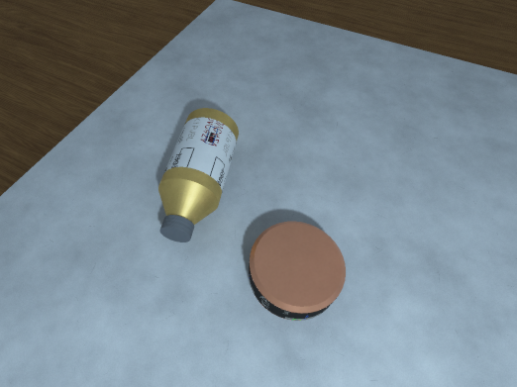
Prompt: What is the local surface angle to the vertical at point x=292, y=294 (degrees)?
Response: 90°.

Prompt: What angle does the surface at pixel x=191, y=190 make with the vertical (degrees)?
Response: 52°.

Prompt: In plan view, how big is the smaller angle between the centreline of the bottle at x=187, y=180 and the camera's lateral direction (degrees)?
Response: 80°.

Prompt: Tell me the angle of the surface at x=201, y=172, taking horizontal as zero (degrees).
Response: 24°.

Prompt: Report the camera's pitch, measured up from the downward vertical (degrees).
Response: 33°.

